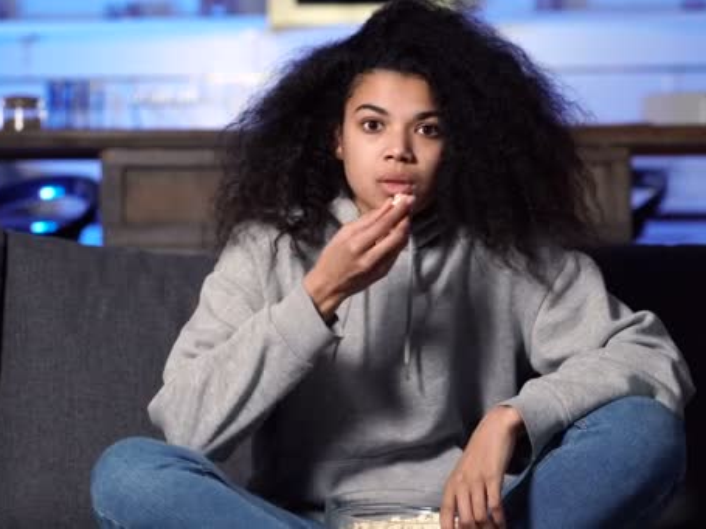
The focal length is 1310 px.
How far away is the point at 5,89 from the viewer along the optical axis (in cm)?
545

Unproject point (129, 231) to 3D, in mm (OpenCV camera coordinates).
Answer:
(-528, -77, 3111)

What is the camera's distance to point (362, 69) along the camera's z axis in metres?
1.57

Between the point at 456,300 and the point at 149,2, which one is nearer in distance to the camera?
the point at 456,300

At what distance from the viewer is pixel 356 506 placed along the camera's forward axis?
1.15m

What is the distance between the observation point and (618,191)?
3.04 m

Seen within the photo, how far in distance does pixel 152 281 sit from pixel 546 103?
56 centimetres

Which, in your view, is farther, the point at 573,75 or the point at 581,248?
the point at 573,75

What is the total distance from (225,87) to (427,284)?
389cm

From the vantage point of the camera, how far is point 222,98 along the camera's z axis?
5.32 m

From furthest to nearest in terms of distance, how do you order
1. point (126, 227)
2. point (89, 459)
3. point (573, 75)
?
point (573, 75) → point (126, 227) → point (89, 459)

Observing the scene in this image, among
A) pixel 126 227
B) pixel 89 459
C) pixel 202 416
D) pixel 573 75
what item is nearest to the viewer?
pixel 202 416

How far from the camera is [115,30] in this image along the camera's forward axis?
5339 mm

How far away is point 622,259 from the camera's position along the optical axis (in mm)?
1726

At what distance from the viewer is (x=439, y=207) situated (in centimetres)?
152

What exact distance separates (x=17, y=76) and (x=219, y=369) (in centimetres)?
432

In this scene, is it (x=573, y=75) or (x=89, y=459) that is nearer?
(x=89, y=459)

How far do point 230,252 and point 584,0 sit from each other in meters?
4.02

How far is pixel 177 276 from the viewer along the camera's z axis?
1.73m

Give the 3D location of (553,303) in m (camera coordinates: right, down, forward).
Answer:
(0.23, 0.05, 1.52)

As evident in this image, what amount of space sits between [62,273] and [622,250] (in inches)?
29.1

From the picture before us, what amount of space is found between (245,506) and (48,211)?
139 inches

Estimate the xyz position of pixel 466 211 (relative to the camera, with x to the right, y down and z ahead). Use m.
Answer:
(0.13, -0.06, 1.53)
